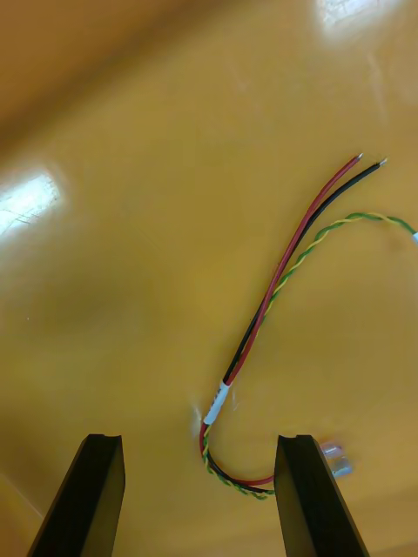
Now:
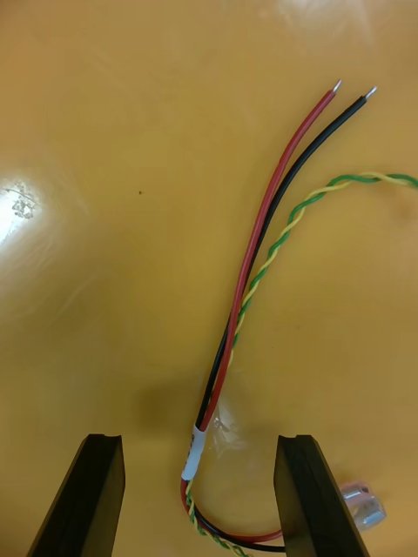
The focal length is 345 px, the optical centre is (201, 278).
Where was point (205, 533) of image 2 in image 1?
[212, 473]
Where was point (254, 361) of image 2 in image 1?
[274, 337]
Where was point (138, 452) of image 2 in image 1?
[174, 398]
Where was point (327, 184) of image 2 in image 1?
[346, 217]
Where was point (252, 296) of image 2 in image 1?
[281, 288]
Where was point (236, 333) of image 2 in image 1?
[265, 314]
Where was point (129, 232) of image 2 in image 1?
[202, 231]
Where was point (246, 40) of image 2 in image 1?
[306, 116]
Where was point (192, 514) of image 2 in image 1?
[205, 455]
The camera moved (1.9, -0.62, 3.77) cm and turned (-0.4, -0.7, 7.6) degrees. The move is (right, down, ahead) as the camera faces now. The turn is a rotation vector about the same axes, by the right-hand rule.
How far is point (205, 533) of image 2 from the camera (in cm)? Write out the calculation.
Match in image 1: (212, 473)
Lens distortion: too large to triangulate
Depth ~ 13.2 cm
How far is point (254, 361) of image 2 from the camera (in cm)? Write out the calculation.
Match in image 1: (274, 337)
Lens distortion: small
Without the rotation = (274, 337) rotated by (0.4, 0.7, -7.6) degrees = (285, 324)
Parallax in y = 324 - 361 = -37 px
Pixels from centre = 324 - 278 = 46 px
Depth = (focal length * move down - pixels from centre * move ahead) / parallax = (345 * (-0.62) - 46 * 3.77) / (-37) = (-213.9 - 173.42) / (-37) = -387.32 / (-37) = 10.5 cm
